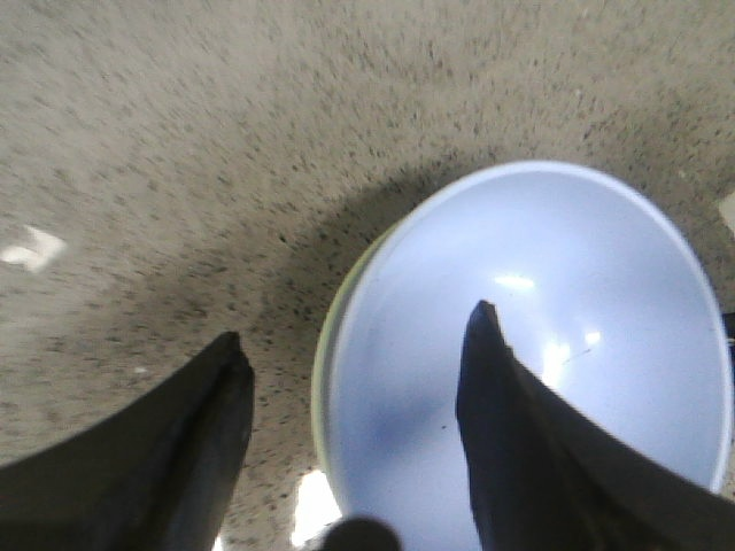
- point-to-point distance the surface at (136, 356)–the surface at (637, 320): 7 in
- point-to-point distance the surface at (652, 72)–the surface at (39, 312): 11 in
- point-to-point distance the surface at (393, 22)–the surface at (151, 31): 4 in
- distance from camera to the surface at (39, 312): 8 in
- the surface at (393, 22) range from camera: 10 in
